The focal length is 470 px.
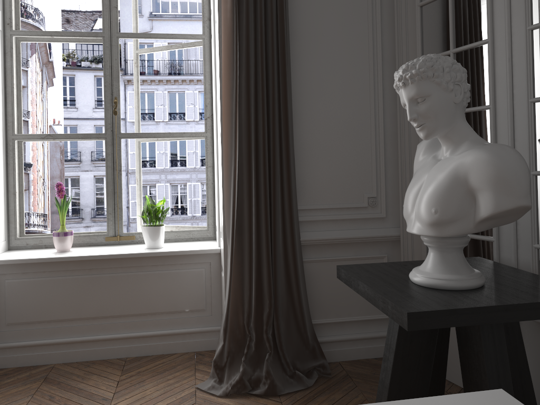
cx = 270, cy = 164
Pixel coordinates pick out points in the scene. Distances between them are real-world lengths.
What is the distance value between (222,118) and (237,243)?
743 millimetres

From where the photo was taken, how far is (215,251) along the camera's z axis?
3.13 meters

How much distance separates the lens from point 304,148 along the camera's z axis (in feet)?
9.63

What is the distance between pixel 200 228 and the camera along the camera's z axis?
367 centimetres

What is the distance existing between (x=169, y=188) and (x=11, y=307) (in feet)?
11.0

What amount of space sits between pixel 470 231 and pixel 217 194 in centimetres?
184

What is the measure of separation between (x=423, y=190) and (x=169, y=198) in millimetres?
4870

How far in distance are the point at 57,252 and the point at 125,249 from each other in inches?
17.8

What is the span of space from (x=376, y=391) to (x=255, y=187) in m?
1.30

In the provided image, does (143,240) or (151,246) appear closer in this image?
(151,246)

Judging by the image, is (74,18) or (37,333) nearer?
(37,333)

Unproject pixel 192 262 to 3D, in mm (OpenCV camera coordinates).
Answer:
(-523, 666, 3158)

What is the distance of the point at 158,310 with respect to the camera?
312 centimetres

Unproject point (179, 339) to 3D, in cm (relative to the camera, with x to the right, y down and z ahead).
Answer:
(-61, 117, 313)

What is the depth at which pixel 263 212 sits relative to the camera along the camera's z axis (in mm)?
2713

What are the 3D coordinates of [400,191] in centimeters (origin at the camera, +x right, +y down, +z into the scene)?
(82, 17, 292)

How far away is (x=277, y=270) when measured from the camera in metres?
2.72

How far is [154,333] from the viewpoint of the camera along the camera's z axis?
3.09m

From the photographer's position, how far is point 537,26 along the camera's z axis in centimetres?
210

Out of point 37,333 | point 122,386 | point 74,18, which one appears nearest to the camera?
point 122,386

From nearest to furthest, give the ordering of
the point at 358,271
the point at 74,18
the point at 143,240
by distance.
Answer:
the point at 358,271 < the point at 143,240 < the point at 74,18

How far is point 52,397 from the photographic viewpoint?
255 cm

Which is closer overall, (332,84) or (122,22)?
(332,84)
